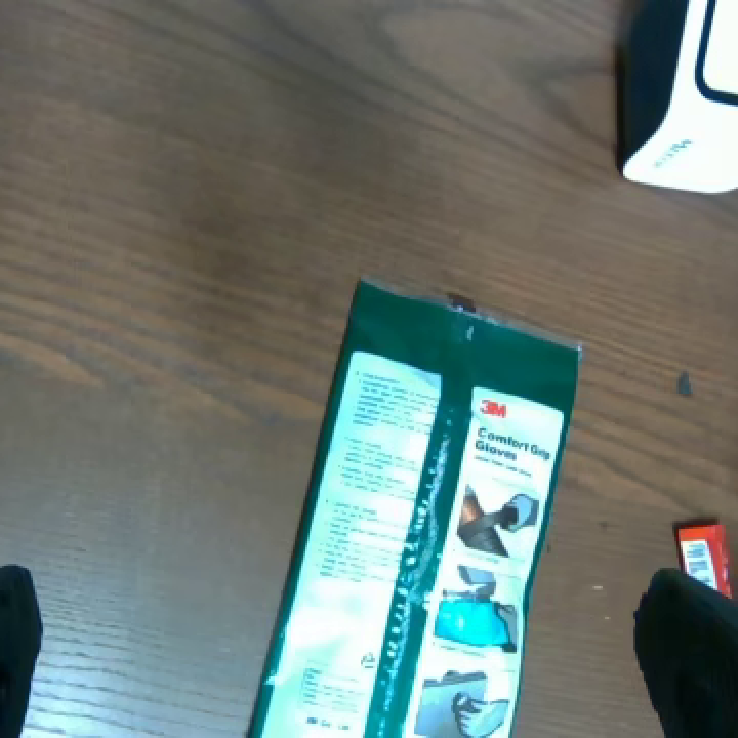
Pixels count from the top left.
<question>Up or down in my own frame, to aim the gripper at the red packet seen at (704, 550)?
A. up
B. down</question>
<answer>B. down</answer>
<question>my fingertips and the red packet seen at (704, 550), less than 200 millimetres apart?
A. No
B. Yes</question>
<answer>A. No</answer>
